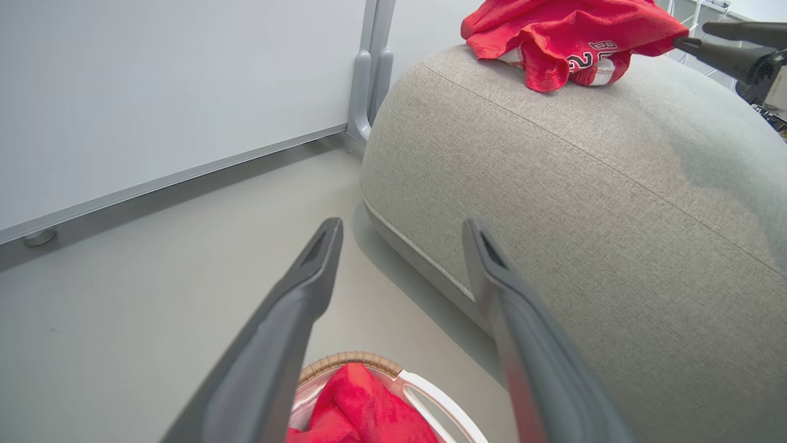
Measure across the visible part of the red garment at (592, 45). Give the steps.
Actual size ≈ 19.8 cm
Opposite edges: (470, 45), (671, 45)
Size in pixels = 671 - 470 = 201 px
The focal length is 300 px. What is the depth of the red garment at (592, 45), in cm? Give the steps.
Distance from the camera = focal length · actual size / size in pixels = 300 · 19.8 / 201 = 29.6 cm
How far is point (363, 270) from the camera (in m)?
0.513
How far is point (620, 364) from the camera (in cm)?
28.1
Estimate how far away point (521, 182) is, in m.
0.293
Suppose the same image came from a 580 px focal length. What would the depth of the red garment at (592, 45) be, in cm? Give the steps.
Distance from the camera = focal length · actual size / size in pixels = 580 · 19.8 / 201 = 57.1 cm
